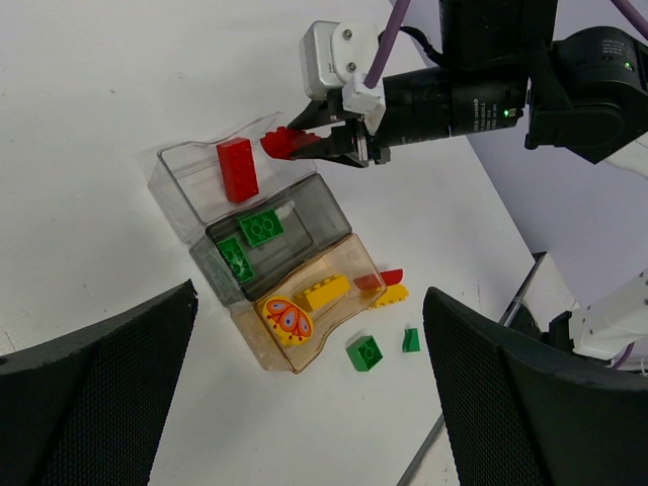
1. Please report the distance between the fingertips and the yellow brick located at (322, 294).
30 cm
